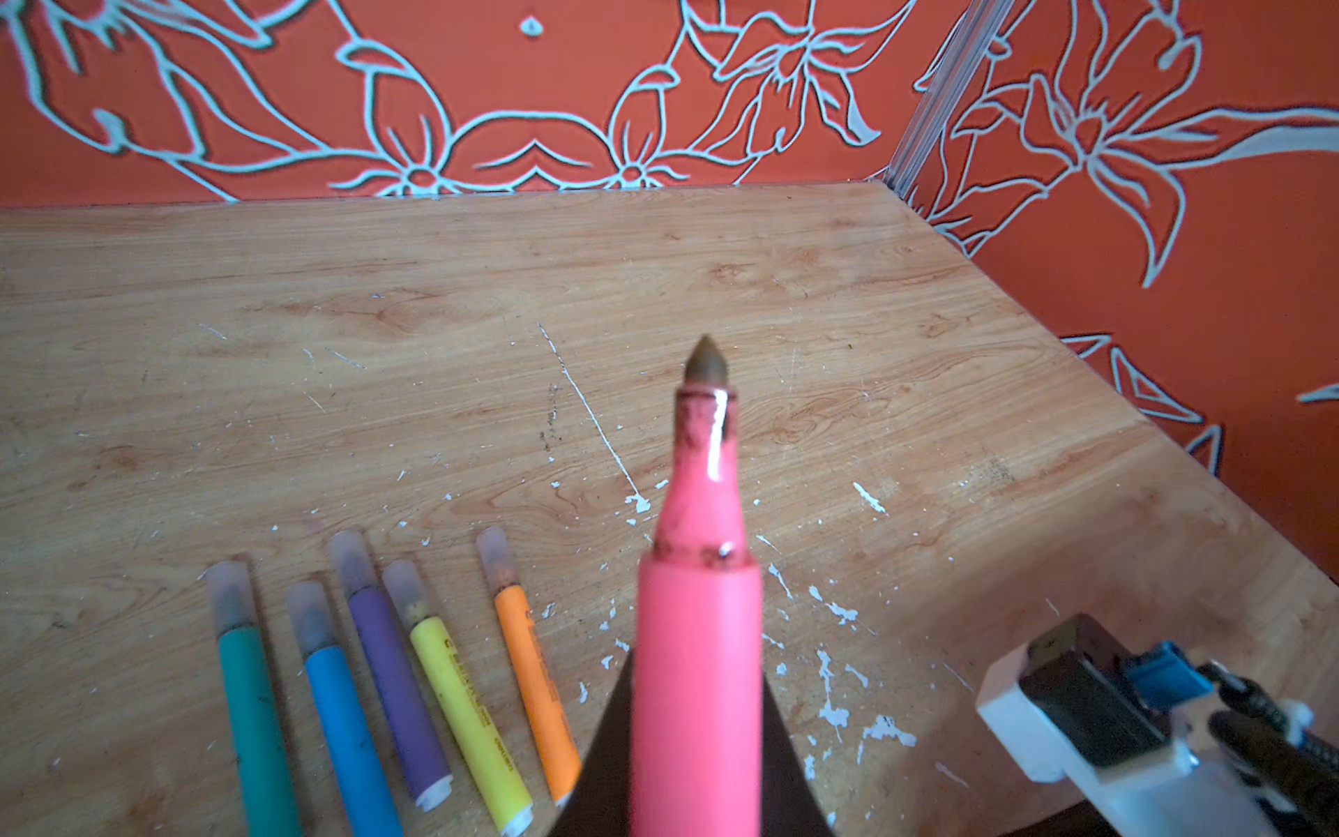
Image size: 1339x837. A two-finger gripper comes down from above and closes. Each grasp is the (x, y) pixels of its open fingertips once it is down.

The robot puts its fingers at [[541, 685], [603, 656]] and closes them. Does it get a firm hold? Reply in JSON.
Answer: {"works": false, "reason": "finger_hits_object"}

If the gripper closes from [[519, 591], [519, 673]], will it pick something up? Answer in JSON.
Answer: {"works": false, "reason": "finger_hits_object"}

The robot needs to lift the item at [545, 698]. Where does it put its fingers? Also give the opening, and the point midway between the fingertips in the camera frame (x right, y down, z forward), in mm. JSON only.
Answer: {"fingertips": [[490, 660], [554, 629]], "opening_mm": 33, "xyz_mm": [-83, 119, 248]}

